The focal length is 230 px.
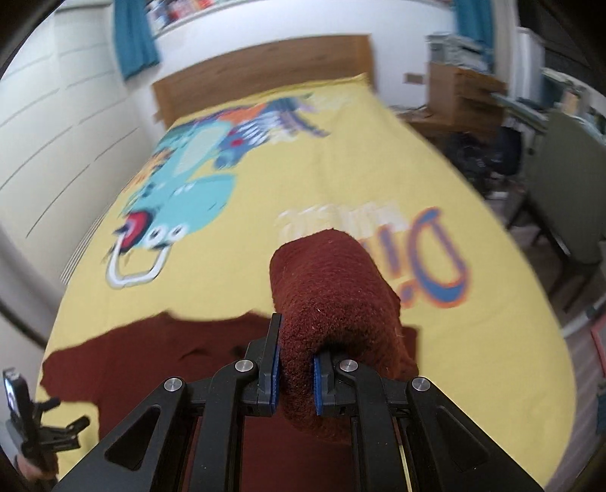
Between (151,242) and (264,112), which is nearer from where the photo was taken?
(151,242)

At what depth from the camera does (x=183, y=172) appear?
2.643 feet

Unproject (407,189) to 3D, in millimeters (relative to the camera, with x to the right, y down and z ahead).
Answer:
(268, -171, 517)

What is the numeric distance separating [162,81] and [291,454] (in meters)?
2.138

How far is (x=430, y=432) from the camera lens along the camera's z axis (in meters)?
0.042

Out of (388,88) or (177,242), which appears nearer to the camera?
(177,242)

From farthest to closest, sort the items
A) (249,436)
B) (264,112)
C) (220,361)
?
(264,112) → (220,361) → (249,436)

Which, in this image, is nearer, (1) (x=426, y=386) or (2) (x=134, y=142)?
(1) (x=426, y=386)

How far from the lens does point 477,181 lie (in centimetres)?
108.9

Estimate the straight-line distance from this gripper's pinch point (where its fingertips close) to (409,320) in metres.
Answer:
0.245

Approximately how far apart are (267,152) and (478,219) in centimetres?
70.4

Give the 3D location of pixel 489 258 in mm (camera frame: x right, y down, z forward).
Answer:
(371, 0, 346)

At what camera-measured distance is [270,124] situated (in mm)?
951

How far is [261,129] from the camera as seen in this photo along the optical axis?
36.86 inches

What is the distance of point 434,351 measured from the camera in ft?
0.885

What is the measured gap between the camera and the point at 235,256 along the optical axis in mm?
450

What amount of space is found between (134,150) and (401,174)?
177.6 centimetres

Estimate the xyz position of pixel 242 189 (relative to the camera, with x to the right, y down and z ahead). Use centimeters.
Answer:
(-16.1, -19.5, 62.4)

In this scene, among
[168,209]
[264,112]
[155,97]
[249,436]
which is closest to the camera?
[249,436]

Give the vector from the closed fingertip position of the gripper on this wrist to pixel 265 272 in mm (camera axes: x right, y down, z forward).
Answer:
(-62, -11, 282)

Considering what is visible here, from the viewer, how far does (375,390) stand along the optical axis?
62 mm

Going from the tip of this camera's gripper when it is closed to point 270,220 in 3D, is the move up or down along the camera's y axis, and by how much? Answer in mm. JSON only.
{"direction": "up", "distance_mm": 119}

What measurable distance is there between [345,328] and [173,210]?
2.269ft

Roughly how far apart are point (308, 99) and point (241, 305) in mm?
1145

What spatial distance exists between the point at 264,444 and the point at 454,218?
1.805 ft

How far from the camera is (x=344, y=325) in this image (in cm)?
8.5

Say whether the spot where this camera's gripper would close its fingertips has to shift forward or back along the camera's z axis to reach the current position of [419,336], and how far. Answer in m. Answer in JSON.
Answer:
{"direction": "forward", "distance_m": 0.160}
